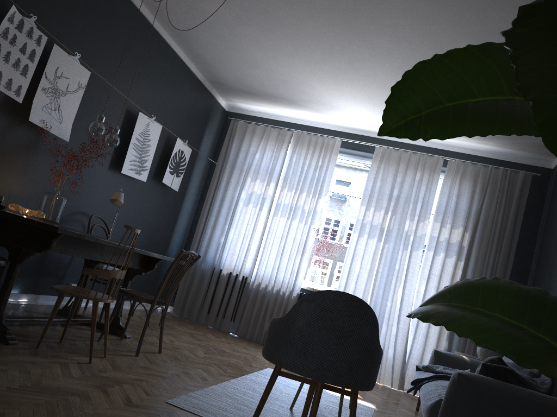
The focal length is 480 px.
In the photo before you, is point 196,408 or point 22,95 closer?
point 196,408

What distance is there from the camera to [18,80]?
11.5ft

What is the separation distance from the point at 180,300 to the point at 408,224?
3.06m

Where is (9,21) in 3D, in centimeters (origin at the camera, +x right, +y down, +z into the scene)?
(-186, -135, 334)

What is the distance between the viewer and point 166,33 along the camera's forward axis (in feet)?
16.9

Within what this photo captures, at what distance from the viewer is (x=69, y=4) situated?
3914mm

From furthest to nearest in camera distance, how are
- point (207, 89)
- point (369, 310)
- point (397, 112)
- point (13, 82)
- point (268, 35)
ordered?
point (207, 89), point (268, 35), point (13, 82), point (369, 310), point (397, 112)

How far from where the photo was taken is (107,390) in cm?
246

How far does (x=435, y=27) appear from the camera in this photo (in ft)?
12.3

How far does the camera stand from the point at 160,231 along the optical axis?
6.03 meters

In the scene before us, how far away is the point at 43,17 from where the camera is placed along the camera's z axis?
12.2 feet

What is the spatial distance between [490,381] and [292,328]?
3.32 feet

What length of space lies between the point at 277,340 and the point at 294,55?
326 centimetres

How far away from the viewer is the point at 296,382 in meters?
4.11

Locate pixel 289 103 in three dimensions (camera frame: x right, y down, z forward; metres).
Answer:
(0.14, -1.44, 6.15)

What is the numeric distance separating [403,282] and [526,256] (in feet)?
4.71

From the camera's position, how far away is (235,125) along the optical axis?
22.0 feet

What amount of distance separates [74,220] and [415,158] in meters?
3.94

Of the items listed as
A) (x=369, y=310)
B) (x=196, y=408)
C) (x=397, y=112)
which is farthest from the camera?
(x=196, y=408)

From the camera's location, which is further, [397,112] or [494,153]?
[494,153]

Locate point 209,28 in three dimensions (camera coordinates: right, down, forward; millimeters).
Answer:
(-685, -1870, 4798)

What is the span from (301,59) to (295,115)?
5.30 feet

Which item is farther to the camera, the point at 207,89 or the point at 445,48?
the point at 207,89
